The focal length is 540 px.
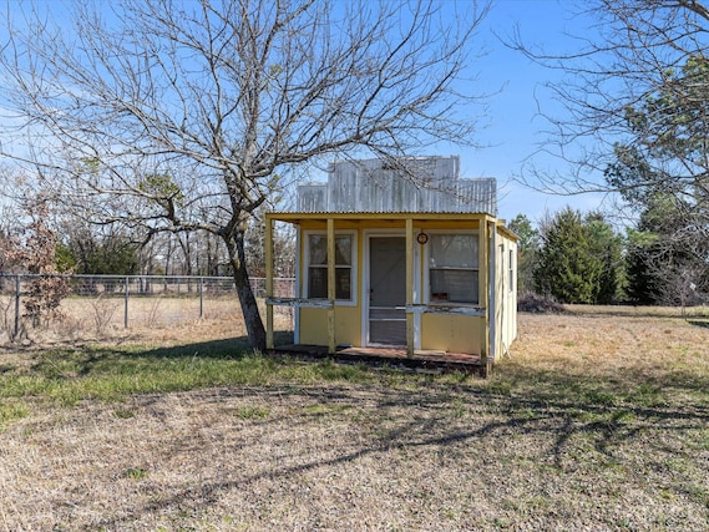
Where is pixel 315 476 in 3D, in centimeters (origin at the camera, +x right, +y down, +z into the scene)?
(-26, 145, 370)

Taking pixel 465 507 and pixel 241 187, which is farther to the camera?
pixel 241 187

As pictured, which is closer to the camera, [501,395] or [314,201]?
[501,395]

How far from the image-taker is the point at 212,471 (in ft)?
12.5

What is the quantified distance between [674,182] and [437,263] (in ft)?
11.9

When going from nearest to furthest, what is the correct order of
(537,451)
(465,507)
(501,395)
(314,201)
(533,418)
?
(465,507)
(537,451)
(533,418)
(501,395)
(314,201)

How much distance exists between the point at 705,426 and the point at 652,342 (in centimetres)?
664

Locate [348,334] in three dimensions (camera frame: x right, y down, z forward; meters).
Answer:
(-0.10, 1.11, 8.66)

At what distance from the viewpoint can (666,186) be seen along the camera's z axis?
543cm

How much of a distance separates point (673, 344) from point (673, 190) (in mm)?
6082

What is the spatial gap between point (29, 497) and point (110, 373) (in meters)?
4.28

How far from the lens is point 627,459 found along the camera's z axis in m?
3.96

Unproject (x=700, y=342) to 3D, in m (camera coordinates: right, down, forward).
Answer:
(7.00, 1.54, 10.60)

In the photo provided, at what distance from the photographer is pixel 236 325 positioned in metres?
13.4

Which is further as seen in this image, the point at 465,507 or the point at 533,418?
the point at 533,418

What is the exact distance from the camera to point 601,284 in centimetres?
2426

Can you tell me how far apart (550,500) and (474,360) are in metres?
4.16

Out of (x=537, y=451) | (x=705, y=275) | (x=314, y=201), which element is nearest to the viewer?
(x=537, y=451)

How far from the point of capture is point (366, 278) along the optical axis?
28.1 feet

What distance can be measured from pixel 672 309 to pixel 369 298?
17.3 m

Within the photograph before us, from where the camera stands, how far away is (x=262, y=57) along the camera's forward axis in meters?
7.35

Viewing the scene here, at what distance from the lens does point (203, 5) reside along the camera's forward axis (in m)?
6.91

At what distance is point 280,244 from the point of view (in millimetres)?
23928
